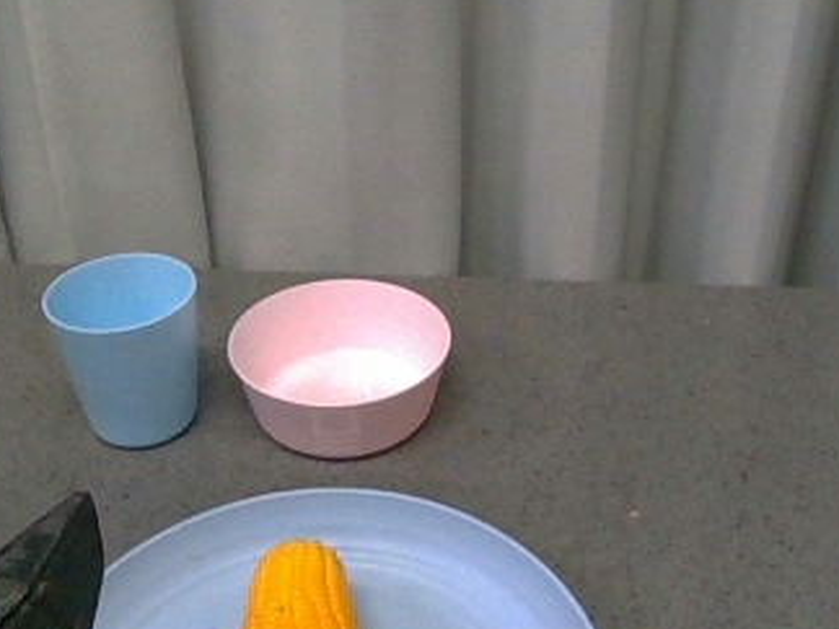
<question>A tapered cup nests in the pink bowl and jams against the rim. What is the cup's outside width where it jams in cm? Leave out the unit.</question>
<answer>11</answer>
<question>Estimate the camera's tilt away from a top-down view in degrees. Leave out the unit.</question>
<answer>58</answer>
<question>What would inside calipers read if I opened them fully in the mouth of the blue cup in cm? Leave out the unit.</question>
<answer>7</answer>
